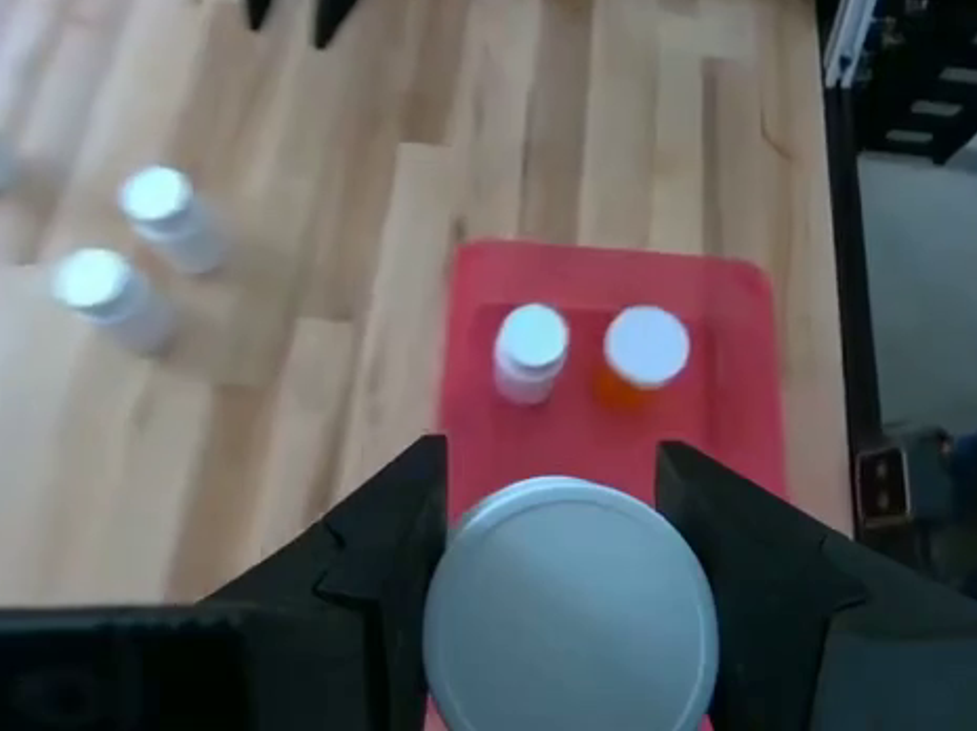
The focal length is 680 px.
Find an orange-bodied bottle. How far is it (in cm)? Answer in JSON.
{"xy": [641, 353], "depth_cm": 37.0}
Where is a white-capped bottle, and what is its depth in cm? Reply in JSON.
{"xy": [572, 601], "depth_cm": 7.9}
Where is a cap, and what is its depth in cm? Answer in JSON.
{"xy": [452, 603], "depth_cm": 7.8}
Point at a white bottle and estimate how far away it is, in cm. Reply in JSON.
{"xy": [530, 351], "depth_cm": 36.6}
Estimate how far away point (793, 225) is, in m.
0.487
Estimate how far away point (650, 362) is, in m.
0.368
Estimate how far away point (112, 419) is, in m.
0.414
